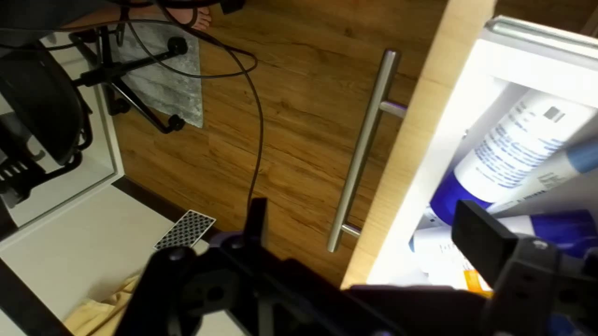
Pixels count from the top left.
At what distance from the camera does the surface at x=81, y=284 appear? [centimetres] 156.9 centimetres
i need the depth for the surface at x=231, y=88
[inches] 49.6 inches
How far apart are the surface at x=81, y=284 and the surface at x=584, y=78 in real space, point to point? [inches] 74.5 inches
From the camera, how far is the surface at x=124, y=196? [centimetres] 190.6 centimetres
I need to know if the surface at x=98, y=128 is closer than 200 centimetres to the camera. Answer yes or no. yes
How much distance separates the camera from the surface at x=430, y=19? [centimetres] 85.5 centimetres
